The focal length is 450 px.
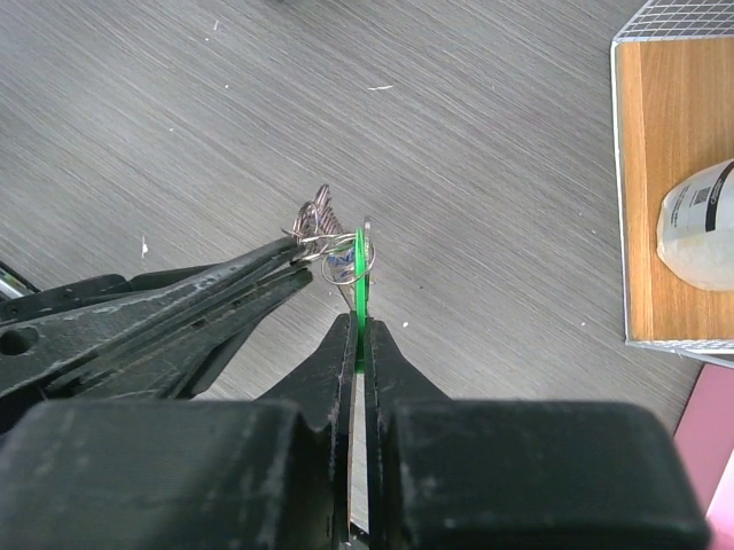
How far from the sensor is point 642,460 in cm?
3.2

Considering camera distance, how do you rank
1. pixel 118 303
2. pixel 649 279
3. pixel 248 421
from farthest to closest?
pixel 649 279, pixel 118 303, pixel 248 421

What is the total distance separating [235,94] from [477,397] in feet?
1.28

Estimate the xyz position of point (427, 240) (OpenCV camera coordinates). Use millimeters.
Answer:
(58, -34, 445)

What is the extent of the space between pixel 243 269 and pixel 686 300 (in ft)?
1.43

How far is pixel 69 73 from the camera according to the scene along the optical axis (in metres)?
0.47

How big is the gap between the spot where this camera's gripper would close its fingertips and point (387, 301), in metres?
0.30

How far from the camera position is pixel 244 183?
0.46 meters

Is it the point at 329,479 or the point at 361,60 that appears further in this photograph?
the point at 361,60

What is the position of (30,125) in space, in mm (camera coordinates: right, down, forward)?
(-359, -158, 471)

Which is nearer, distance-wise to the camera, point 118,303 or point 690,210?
point 118,303

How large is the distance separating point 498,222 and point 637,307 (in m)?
0.15

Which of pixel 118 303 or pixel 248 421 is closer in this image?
pixel 248 421

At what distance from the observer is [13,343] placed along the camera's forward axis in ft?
0.39

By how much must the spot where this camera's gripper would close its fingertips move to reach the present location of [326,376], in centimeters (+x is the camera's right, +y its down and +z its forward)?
(-0.6, 0.3, -5.6)

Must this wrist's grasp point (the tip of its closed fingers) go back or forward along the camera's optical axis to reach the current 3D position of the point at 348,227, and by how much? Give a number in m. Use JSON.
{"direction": "forward", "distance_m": 0.300}

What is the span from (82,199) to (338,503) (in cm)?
50.8

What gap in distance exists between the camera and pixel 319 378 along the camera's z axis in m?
0.09

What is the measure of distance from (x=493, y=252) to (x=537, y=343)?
0.10 meters

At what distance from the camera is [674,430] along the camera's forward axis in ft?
1.40

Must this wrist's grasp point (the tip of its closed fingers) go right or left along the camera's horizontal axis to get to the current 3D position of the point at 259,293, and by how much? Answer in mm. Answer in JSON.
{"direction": "left", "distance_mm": 34}

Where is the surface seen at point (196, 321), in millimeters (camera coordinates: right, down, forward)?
(-54, 15, 139)

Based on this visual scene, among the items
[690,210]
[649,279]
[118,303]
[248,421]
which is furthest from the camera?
[649,279]

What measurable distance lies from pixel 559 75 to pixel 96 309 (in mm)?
464

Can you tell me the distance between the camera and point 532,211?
441 mm

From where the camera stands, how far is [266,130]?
45.7 cm

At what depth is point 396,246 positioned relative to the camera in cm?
44.6
